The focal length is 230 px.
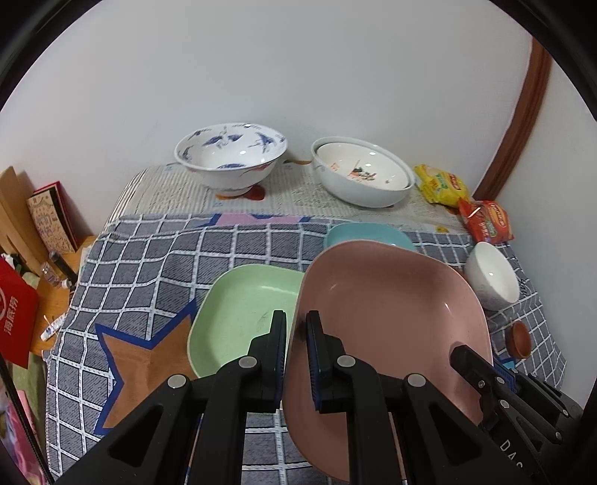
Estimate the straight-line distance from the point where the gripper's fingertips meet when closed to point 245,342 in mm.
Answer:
112

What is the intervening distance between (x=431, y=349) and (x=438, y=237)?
295 mm

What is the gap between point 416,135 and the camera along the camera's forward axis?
1.424ft

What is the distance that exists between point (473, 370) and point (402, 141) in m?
0.514

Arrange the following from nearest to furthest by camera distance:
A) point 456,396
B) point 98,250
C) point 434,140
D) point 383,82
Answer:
1. point 456,396
2. point 98,250
3. point 383,82
4. point 434,140

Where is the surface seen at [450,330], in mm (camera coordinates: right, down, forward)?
(118, 54, 139)

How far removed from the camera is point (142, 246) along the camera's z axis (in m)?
0.268

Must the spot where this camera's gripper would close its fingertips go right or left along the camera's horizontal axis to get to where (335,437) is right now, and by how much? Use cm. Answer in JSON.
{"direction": "right", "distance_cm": 2.1}

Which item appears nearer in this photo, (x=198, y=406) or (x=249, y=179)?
(x=198, y=406)

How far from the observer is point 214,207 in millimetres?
338

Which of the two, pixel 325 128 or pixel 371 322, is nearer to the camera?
pixel 371 322

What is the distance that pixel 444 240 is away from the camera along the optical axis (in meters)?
0.357

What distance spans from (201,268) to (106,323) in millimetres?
134

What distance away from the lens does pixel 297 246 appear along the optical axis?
0.295m

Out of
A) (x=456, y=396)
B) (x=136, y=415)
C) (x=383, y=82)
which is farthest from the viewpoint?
(x=383, y=82)

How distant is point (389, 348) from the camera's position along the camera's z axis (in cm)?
13.3

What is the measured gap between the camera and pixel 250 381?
71mm

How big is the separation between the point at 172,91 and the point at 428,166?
1.868 feet

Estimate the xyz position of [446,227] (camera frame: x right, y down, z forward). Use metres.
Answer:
(0.310, -0.066, 0.390)

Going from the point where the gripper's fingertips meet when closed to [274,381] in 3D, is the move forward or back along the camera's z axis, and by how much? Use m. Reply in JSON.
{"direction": "back", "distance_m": 0.060}

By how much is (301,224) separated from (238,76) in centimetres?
30.3

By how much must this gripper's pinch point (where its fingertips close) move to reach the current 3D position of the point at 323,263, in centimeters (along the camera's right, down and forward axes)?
(1.8, -3.2, 0.6)

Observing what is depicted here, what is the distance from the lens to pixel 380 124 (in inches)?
16.26

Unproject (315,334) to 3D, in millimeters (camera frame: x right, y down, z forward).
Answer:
(9, 32, 95)

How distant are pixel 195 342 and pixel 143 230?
202 mm

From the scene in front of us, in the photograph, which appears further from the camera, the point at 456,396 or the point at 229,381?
the point at 456,396

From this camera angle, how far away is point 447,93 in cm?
33.6
